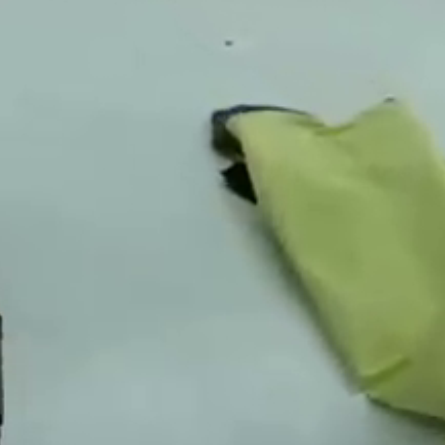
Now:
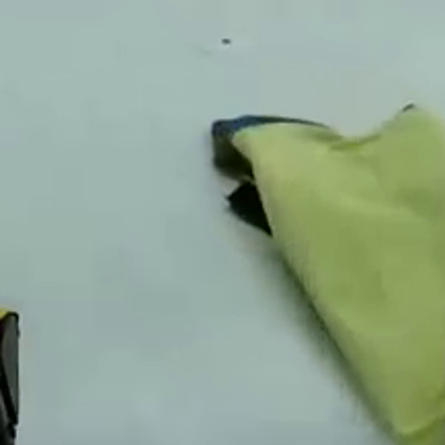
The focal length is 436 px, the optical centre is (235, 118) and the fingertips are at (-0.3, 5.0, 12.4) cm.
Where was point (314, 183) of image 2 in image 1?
[298, 164]
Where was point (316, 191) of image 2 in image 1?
[299, 171]
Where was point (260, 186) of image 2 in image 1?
[249, 165]
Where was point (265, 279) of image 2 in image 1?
[253, 247]
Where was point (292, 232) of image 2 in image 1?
[276, 205]
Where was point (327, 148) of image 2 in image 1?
[310, 134]
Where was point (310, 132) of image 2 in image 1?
[295, 119]
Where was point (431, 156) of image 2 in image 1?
[400, 140]
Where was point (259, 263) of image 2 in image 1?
[248, 232]
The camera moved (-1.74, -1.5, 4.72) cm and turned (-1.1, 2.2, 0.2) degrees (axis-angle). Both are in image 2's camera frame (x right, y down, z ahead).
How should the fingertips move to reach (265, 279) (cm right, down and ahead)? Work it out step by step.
In image 1: (253, 247)
Lens distortion: too large to triangulate
Estimated depth: about 24.3 cm
Right of the camera: about 1.7 cm
Down from the camera: about 9.4 cm
Offset = (right, down, depth) - fingertips = (1.7, 9.4, 24.3) - (-0.3, 5.0, 12.4) = (2.0, 4.4, 11.9) cm
Between the fingers? no
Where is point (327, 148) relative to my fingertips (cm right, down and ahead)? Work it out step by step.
In image 1: (310, 134)
Lens distortion: small
With the camera's turn undone = (310, 134) rotated by (1.1, -2.2, -0.2) degrees = (293, 125)
Parallax in x = 293 - 327 = -34 px
Pixels from centre = 293 - 235 = 58 px
Depth = (focal length * move right - pixels from centre * move ahead) / parallax = (436 * (-1.74) - 58 * 4.72) / (-34) = (-758.64 - 273.76) / (-34) = -1032.4 / (-34) = 30.4 cm
Right of the camera = (x - centre x) * depth / focal length = (327 - 235) * 30.4 / 436 = 6.4 cm
Down from the camera = (y - centre y) * depth / focal length = (148 - 118) * 30.4 / 436 = 2.1 cm
Offset = (right, down, depth) - fingertips = (6.4, 2.1, 30.4) - (-0.3, 5.0, 12.4) = (6.7, -2.9, 18.0) cm
Between the fingers? no
